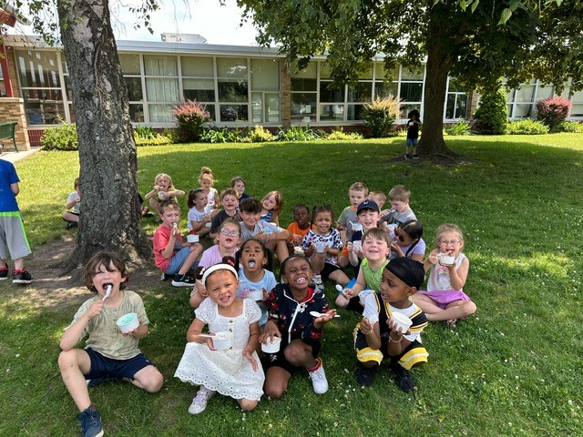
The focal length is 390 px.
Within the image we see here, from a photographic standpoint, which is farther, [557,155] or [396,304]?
[557,155]

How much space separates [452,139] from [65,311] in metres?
16.1

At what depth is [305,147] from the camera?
1416 cm

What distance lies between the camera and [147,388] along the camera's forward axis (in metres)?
2.74

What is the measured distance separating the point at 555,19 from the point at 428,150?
4.37m

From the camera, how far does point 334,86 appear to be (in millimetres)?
10984

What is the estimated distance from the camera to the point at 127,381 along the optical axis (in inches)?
112

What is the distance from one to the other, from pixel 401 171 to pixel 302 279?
7.42 meters

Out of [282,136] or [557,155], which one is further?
[282,136]

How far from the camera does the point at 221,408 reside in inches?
104

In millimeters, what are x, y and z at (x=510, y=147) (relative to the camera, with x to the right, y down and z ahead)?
(7609, -2452, 13391)

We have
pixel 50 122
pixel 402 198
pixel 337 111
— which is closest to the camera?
pixel 402 198

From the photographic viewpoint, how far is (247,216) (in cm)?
431

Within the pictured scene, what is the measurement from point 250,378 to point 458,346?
178cm

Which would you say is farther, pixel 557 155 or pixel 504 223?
pixel 557 155

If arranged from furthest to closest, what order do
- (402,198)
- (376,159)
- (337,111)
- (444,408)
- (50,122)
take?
(337,111) → (50,122) → (376,159) → (402,198) → (444,408)

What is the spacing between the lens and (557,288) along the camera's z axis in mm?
4145

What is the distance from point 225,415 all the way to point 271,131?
1612 centimetres

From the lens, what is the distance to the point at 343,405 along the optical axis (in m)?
2.65

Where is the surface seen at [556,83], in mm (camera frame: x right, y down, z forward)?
(7260, -3711, 10578)

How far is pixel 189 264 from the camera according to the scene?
434 cm

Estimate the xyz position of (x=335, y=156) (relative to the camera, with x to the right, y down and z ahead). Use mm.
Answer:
(1400, -1978, 12219)

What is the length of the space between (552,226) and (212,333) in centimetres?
585
